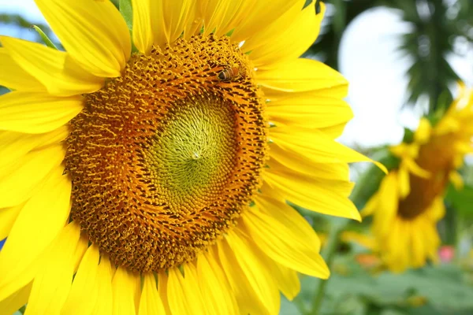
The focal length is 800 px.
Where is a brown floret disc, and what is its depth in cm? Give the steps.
Location: (167, 153)
Edge pixels: (110, 257), (229, 40)
Size in pixels = √((229 − 110)² + (257 − 40)²) = 247 px
Real size ≈ 15.3 cm
Distance from the camera = focal length × real size / size in pixels = 800 × 15.3 / 247 = 49.6 cm
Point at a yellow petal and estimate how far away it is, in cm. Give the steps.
Location: (317, 146)
Edge pixels: (270, 133), (386, 169)
Size in pixels = √((386 − 270)² + (169 − 133)²) = 121 px
Real size ≈ 8.0 cm
Distance from the camera = focal length × real size / size in pixels = 800 × 8.0 / 121 = 52.9 cm
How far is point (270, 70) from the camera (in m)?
0.524
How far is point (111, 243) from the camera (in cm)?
49.0
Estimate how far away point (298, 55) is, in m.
0.521
